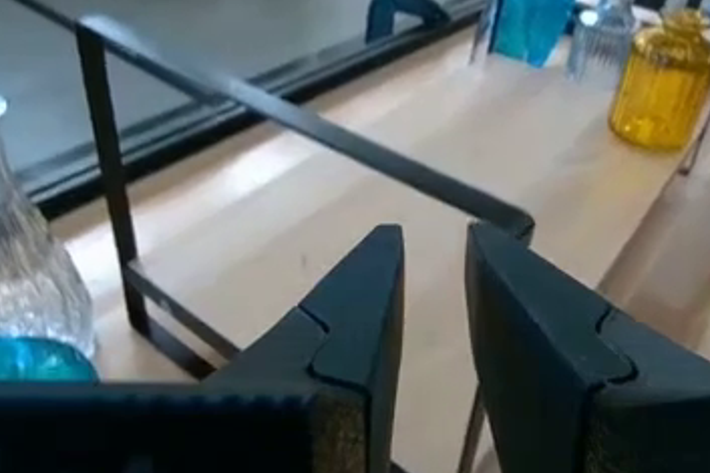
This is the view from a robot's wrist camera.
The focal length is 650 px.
Which side should I shove the amber-yellow vase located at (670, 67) from, right or left, so it slides out of the frame across the closer side edge?
Left.
Coming at the amber-yellow vase from the side nearest the gripper: is that from the right or left in the image?
Left.
